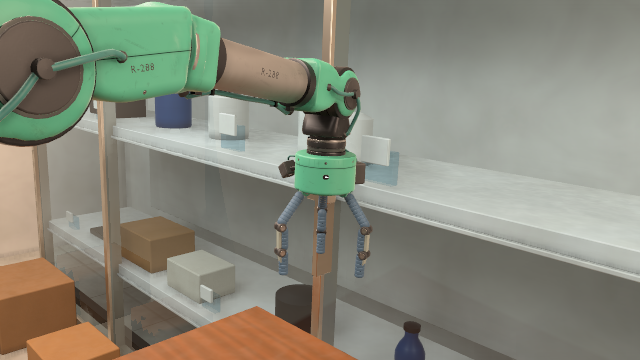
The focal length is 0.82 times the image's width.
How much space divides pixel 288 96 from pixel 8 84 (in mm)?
396

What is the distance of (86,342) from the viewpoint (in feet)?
8.350

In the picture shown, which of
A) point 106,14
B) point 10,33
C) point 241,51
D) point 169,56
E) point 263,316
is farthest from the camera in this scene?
point 263,316

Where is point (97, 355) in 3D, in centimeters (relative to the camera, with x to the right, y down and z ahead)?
(-102.5, 80.8, 244.0)

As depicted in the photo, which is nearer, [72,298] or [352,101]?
[352,101]

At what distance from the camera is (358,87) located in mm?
833

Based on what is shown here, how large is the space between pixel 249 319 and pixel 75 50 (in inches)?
53.65

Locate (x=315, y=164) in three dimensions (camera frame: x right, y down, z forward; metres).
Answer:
(-0.007, -0.024, 0.822)

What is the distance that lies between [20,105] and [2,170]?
4319mm

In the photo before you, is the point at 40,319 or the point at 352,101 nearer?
the point at 352,101

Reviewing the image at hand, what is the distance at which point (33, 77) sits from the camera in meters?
0.375

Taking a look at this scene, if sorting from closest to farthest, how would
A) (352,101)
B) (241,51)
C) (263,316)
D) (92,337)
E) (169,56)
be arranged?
(169,56)
(241,51)
(352,101)
(263,316)
(92,337)

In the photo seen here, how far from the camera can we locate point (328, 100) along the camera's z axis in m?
0.775

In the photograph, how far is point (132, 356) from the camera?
1.426 meters

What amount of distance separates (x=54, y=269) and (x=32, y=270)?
121 mm

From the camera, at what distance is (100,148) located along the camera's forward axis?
262.7 cm

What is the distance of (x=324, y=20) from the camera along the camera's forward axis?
148.6 centimetres

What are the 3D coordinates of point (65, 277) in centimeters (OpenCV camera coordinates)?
(-148.1, 56.7, 308.3)

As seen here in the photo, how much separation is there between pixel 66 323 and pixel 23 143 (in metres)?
3.055

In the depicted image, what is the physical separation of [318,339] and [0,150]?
11.635 feet

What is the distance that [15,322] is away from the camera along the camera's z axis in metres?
2.851

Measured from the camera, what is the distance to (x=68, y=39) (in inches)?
15.70

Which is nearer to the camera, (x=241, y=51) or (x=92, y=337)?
(x=241, y=51)
